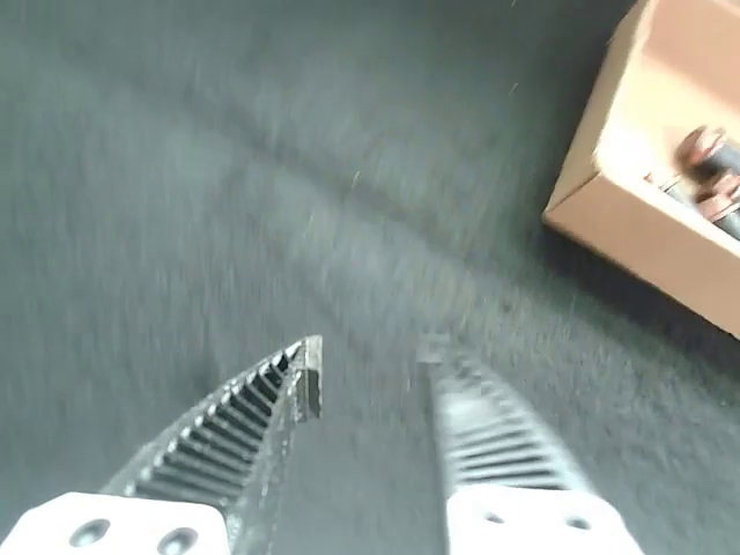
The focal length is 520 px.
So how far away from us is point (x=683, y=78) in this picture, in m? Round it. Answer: I'd say 0.26 m.
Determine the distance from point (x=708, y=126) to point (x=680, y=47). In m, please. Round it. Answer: ~0.04 m
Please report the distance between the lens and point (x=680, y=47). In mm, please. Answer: That's 256 mm.
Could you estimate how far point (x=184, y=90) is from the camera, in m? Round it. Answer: 0.20 m from the camera.
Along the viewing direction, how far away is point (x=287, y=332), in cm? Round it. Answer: About 18 cm.
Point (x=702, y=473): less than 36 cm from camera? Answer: Yes.
